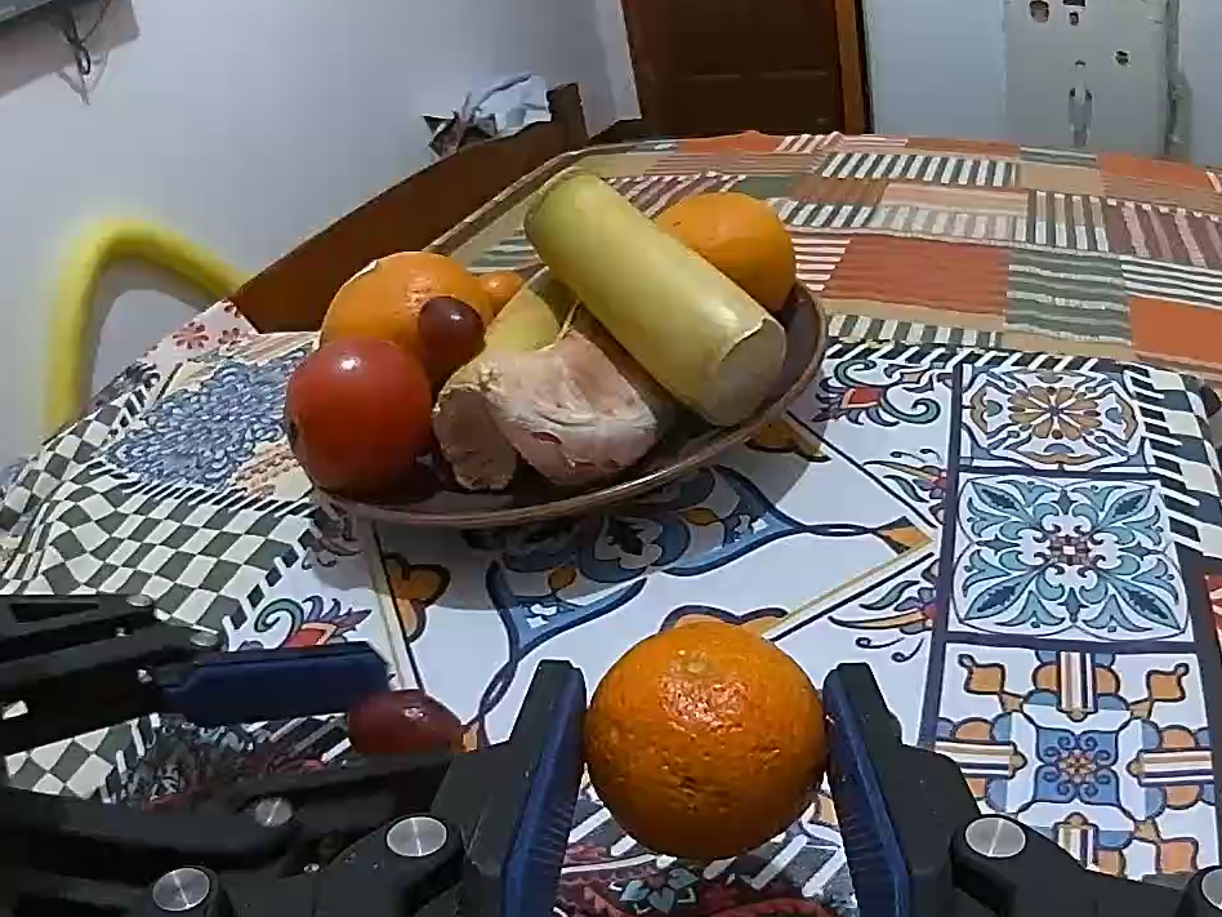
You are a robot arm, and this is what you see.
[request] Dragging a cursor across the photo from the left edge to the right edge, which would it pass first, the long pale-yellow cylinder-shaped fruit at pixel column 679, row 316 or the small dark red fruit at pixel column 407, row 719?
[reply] the small dark red fruit
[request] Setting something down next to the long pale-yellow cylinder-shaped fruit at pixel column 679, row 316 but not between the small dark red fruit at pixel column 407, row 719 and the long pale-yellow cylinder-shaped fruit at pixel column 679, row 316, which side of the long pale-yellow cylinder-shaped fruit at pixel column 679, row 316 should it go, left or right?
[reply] right
